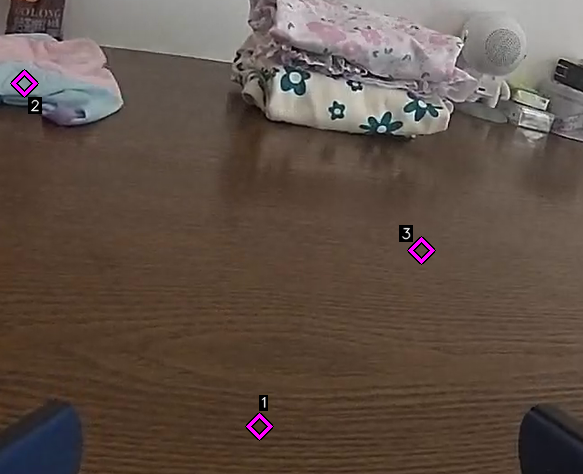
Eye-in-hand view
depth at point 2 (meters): 0.443
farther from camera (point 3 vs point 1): point 3
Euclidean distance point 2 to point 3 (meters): 0.297
